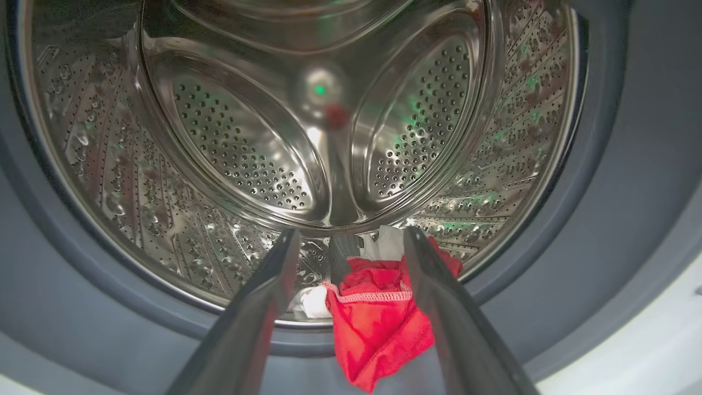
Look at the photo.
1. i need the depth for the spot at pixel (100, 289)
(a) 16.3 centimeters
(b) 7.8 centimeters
a
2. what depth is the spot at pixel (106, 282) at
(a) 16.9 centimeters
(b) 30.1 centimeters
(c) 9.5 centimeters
a
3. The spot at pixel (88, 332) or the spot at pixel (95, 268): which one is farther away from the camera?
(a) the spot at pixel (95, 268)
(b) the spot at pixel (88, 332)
a
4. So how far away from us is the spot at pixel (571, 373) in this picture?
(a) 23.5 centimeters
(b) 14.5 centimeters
b
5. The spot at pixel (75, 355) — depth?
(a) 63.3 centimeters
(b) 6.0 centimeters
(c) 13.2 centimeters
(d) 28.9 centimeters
c
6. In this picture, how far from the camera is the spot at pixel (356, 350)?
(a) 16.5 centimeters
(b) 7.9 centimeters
a
